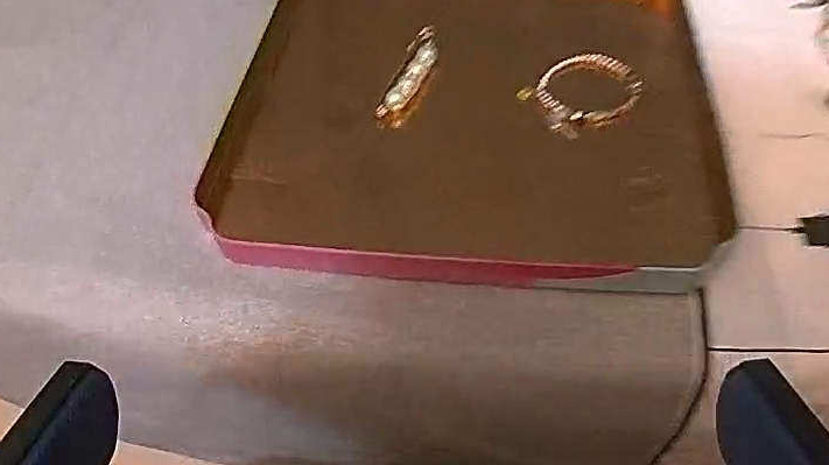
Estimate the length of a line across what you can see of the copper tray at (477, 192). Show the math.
Physical span ≈ 25.5 cm
Edge pixels: (236, 98), (718, 130)
Span in pixels = sqrt((718 - 236)^2 + (130 - 98)^2) = 483 px
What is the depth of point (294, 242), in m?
0.325
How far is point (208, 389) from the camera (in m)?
0.312
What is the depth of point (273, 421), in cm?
32.4
